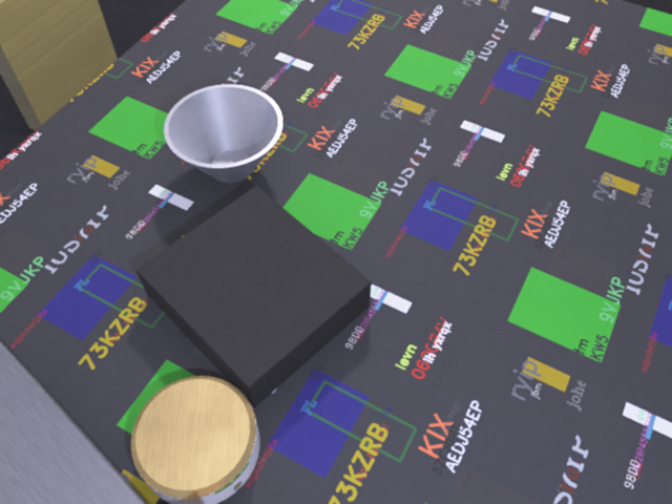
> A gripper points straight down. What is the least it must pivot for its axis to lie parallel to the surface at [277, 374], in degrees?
0°
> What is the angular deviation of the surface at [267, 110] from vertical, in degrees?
29°
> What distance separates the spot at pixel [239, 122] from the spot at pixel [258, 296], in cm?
20.5 centimeters
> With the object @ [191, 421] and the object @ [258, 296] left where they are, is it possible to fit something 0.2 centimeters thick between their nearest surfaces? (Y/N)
Y
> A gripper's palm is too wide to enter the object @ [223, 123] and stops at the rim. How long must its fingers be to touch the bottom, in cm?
5.3 centimeters
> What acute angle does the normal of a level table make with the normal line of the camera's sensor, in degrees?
35°
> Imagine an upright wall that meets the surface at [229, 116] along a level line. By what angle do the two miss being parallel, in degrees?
30°
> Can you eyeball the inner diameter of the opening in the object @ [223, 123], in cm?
9.8 centimeters
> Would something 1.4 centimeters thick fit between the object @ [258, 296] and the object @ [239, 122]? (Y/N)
Y
